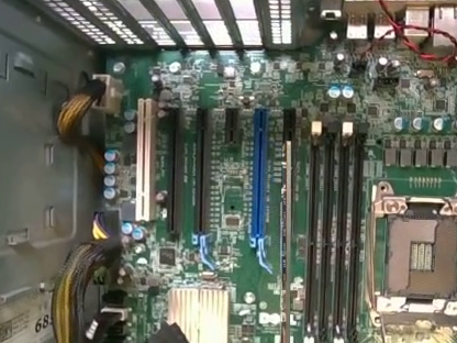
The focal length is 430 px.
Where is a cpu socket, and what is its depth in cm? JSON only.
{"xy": [422, 238], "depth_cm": 30.3}
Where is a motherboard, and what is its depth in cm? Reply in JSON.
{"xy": [314, 201], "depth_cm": 30.8}
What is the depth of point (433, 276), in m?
0.30
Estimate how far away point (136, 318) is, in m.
0.33
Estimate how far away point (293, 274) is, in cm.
31.4
